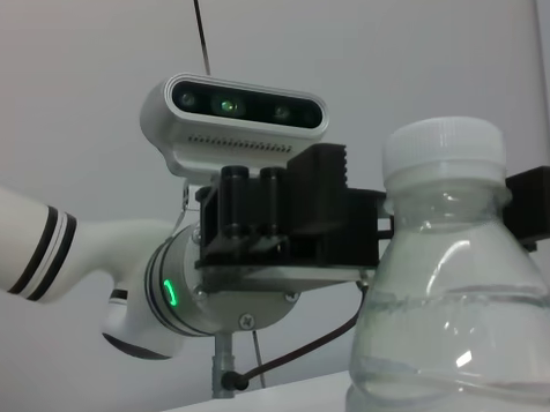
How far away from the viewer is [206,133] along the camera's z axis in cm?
30.3

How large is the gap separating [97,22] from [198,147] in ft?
1.486

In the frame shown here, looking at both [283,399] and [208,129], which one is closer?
[208,129]

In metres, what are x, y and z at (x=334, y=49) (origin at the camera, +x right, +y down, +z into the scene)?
(0.064, -0.167, 0.752)

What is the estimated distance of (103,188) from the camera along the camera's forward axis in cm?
73.8

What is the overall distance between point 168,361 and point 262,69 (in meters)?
0.337

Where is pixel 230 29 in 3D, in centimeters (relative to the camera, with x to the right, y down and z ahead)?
(-4.6, -18.4, 73.8)

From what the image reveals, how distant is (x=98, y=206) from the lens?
0.740 meters

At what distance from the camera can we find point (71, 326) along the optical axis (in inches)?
29.56

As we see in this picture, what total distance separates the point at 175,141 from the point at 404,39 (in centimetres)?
51.0

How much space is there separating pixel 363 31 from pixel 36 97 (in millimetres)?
343

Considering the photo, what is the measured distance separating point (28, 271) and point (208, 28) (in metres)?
0.412

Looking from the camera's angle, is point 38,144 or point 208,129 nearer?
point 208,129

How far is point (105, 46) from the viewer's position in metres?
0.718

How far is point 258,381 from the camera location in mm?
813

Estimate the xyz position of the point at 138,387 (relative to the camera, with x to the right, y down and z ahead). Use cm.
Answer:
(-15.2, 20.2, 77.8)

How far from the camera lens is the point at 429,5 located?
0.755 m

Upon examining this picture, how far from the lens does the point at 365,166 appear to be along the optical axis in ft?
2.545

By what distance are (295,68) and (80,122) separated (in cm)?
23.0

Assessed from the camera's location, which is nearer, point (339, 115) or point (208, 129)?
point (208, 129)

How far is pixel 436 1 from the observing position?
0.755 meters
